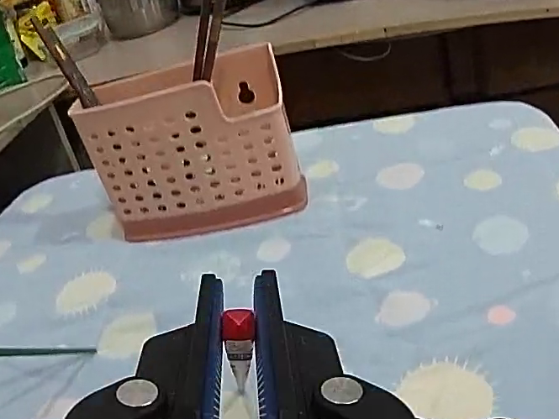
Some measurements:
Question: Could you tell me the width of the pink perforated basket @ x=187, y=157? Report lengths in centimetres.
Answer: 18.1 cm.

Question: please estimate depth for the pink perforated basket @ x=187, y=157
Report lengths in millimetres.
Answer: 455 mm.

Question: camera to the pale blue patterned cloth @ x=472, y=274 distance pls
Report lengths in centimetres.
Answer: 34.5 cm.

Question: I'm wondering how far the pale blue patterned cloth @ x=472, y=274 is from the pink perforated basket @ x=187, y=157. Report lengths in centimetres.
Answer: 25.5 cm.

